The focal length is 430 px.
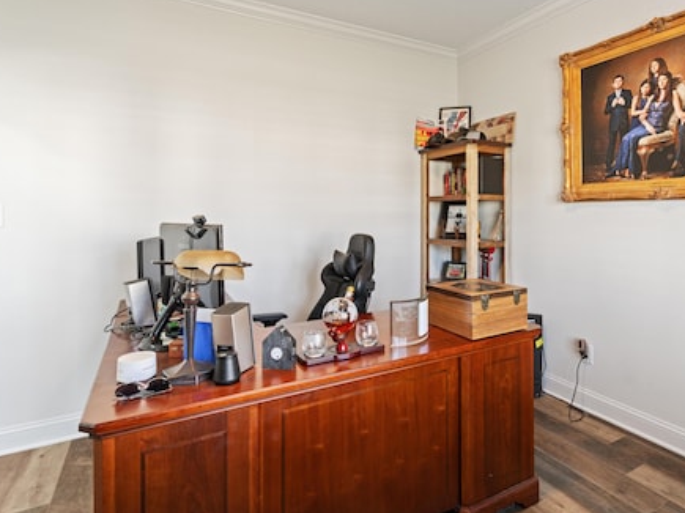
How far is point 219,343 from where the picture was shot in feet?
4.40

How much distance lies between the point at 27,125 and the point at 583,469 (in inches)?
130

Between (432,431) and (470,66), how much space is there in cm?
294

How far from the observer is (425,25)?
3.01 m

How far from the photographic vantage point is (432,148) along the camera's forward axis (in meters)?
3.27

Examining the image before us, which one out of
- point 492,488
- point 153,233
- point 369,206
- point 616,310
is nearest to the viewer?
point 492,488

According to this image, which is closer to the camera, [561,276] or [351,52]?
[561,276]

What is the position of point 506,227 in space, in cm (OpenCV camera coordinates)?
(122, -22, 305)

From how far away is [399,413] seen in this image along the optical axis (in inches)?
58.6

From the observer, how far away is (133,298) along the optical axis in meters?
1.91

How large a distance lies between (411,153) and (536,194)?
1.06 meters

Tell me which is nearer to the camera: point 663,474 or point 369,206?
point 663,474

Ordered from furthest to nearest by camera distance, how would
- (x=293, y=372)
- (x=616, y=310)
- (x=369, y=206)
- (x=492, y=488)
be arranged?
1. (x=369, y=206)
2. (x=616, y=310)
3. (x=492, y=488)
4. (x=293, y=372)

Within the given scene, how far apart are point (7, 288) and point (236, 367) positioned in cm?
187

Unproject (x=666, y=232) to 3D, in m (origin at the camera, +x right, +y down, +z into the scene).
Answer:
(1.67, -0.12, 2.01)

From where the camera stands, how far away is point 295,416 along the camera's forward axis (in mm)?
1342

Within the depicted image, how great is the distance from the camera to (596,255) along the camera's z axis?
241 centimetres

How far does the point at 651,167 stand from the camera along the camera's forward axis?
2.05 m

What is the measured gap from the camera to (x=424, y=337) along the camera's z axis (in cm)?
164

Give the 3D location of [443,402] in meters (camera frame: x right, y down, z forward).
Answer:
(0.37, 0.52, 1.56)

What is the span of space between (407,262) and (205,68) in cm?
197

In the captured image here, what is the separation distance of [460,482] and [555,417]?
3.98 feet

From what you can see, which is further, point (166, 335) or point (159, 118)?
point (159, 118)
